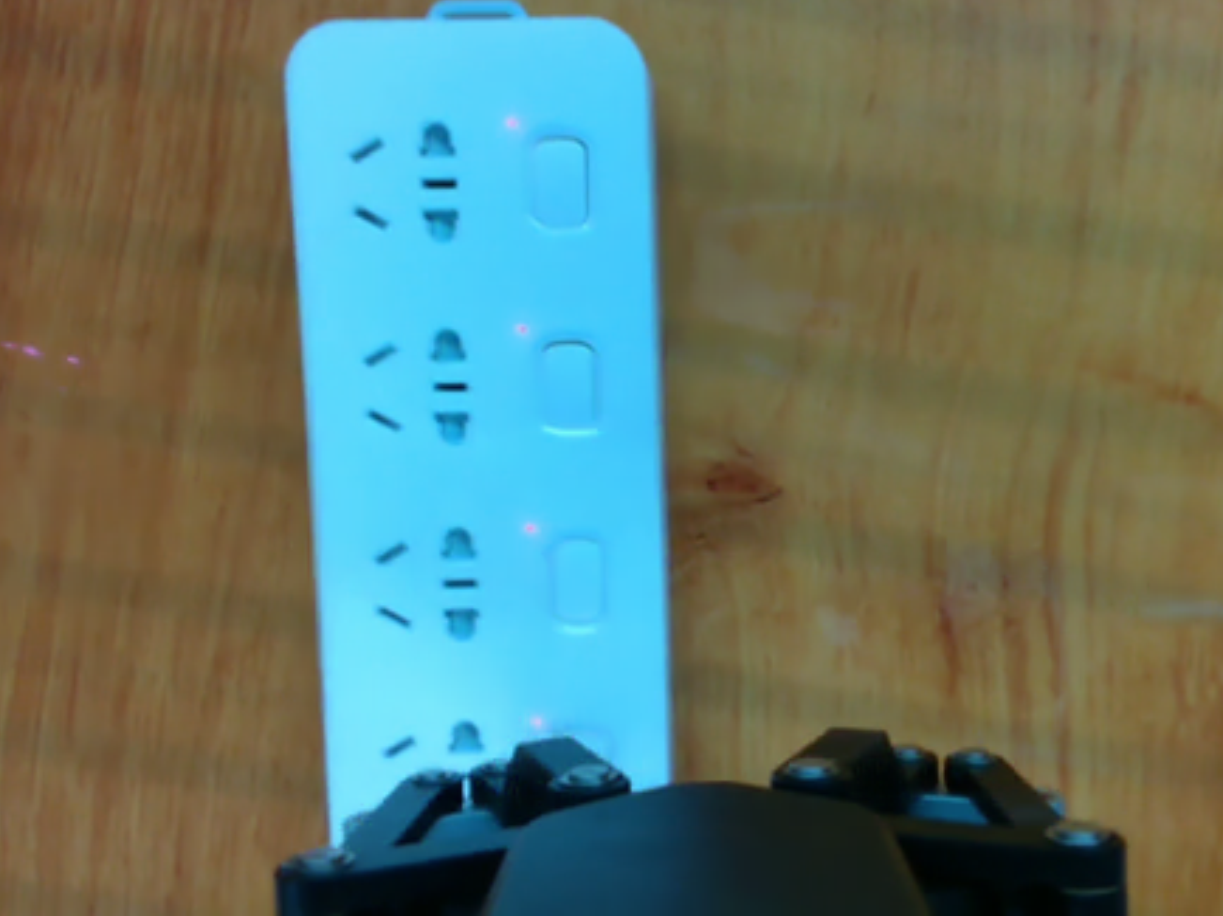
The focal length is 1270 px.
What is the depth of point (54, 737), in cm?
30.8
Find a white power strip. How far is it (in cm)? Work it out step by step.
Location: (469, 122)
Opposite edges: (309, 419), (657, 398)
Span in pixels = √((657 - 309)² + (419 - 398)²) = 349 px
True span ≈ 7.4 cm
Distance = focal length × true span / span in pixels = 1270 × 7.4 / 349 = 26.9 cm
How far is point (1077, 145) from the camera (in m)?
0.29
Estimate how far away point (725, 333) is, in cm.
29.8
